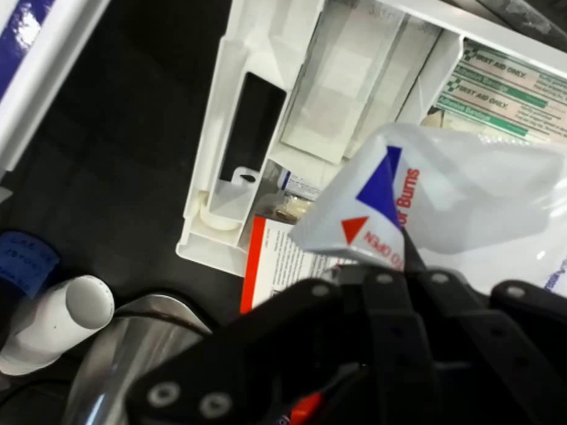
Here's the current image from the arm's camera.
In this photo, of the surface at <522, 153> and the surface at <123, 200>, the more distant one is the surface at <123, 200>.
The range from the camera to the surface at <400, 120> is 26 centimetres.
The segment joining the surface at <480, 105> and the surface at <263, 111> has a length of 13 centimetres.
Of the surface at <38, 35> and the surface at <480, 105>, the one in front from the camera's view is the surface at <38, 35>.
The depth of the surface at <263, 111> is 30 centimetres.
